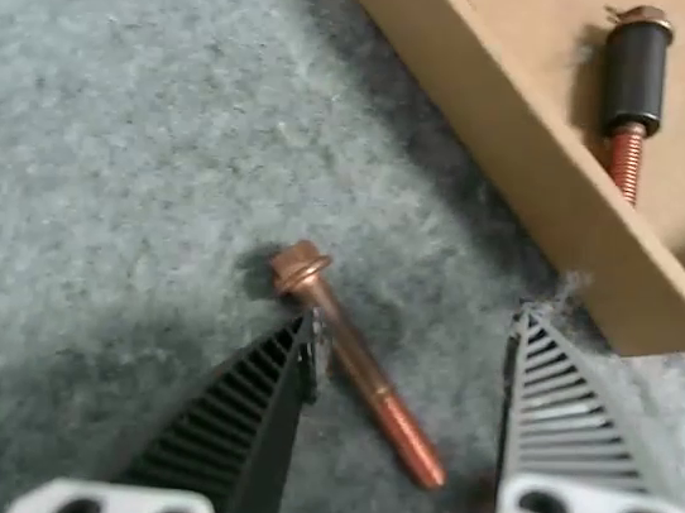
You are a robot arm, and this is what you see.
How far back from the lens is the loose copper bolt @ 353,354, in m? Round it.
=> 0.15 meters
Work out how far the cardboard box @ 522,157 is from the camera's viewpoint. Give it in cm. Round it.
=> 16 centimeters
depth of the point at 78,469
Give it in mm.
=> 139 millimeters
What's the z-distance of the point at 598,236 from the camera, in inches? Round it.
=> 6 inches
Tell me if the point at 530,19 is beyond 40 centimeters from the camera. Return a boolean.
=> false
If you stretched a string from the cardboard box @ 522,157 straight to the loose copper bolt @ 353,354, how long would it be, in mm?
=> 71 millimeters
